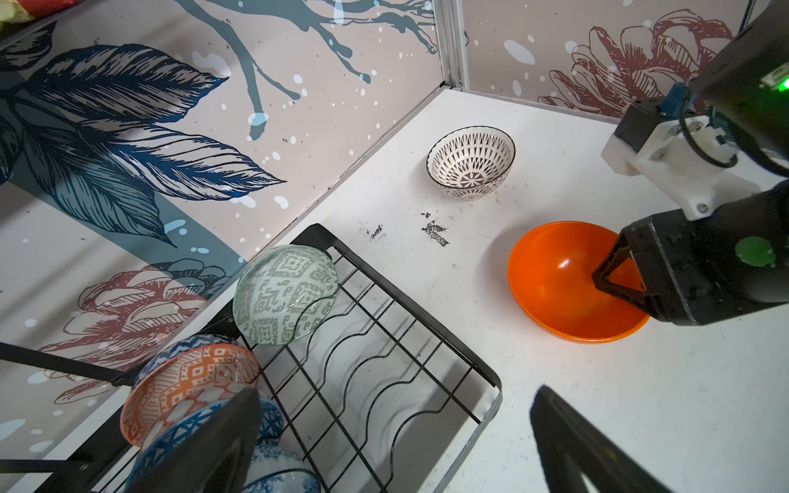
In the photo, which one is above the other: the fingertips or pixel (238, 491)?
the fingertips
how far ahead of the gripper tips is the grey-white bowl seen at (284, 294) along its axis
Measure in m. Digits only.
0.236
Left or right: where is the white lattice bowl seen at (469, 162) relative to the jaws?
right
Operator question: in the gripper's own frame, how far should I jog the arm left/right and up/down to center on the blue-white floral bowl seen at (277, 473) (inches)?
3.2 to the left, 5.5 down
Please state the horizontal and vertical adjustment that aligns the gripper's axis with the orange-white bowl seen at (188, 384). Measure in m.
0.188 to the left, 0.140 down
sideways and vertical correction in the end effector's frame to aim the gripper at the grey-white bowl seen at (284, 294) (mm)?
139 to the left, 134 down
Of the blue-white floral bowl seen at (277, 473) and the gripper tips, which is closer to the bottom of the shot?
the blue-white floral bowl seen at (277, 473)
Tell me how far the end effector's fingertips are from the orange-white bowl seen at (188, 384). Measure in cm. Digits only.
26.2
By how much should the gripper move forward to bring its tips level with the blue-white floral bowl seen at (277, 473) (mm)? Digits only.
47
